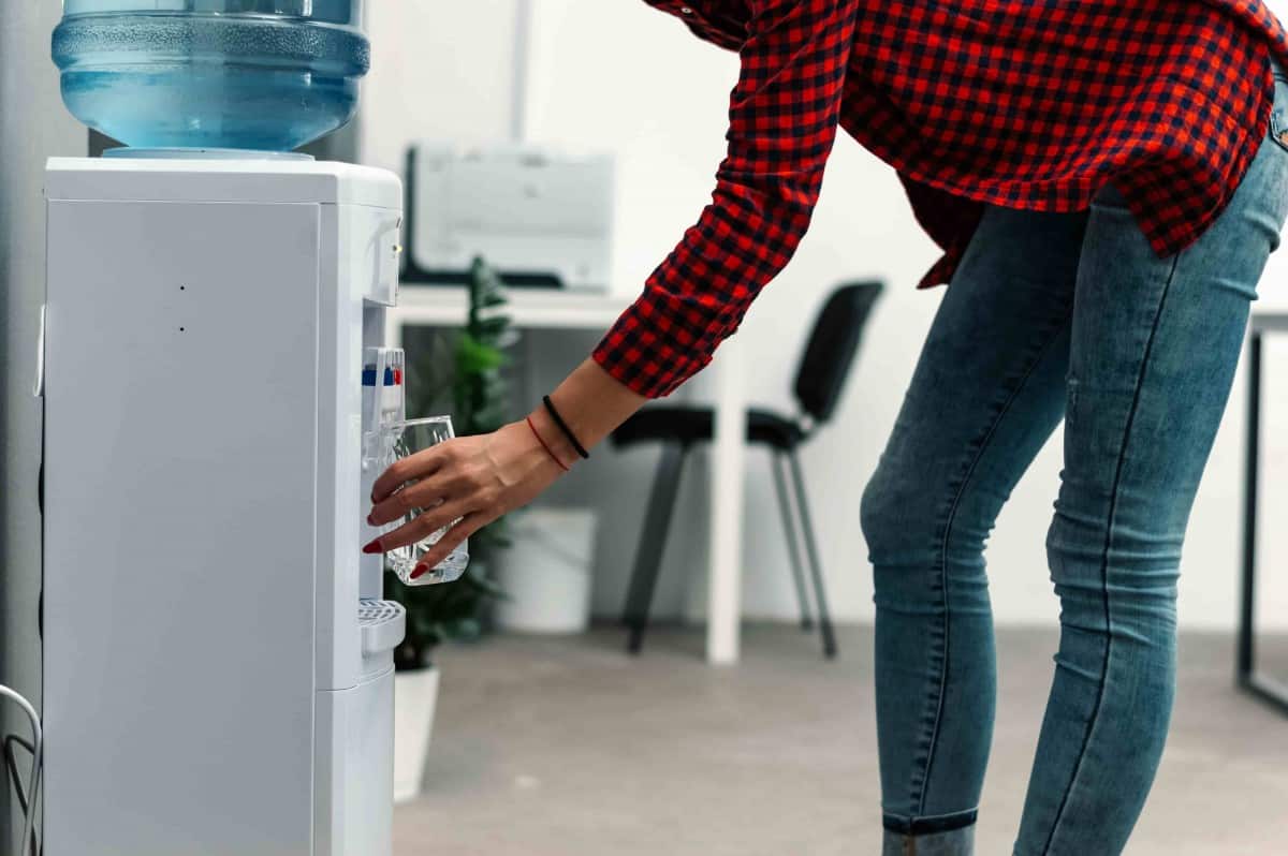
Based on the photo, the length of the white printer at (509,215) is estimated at 34 cm.
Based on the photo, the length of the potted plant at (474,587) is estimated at 72 cm.
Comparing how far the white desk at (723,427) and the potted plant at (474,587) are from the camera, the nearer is the potted plant.
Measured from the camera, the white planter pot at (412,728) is 283 cm away.
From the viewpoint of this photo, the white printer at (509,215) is 381 cm away.
